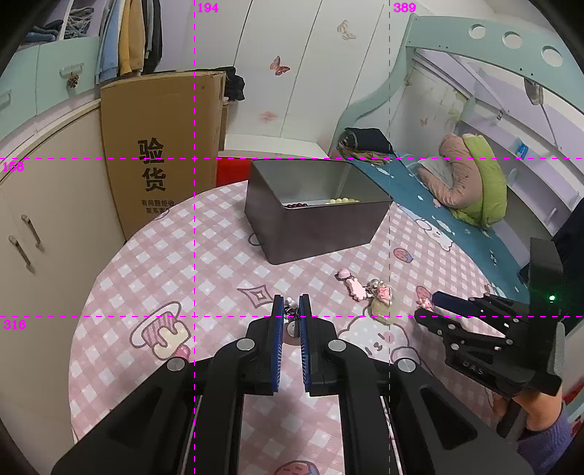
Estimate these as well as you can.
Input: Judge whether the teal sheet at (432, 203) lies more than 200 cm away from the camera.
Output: no
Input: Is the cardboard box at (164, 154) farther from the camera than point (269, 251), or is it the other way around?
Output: cardboard box at (164, 154)
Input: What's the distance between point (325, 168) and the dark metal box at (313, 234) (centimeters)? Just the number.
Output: 11.5
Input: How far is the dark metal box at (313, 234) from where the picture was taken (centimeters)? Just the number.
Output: 21.4
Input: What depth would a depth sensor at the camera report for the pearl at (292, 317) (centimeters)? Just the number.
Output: 14.4
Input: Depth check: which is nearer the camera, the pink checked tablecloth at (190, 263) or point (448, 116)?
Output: pink checked tablecloth at (190, 263)
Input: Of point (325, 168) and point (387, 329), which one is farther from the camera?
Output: point (325, 168)
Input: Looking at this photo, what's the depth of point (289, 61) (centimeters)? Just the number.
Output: 105.7
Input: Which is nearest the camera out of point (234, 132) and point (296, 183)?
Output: point (296, 183)
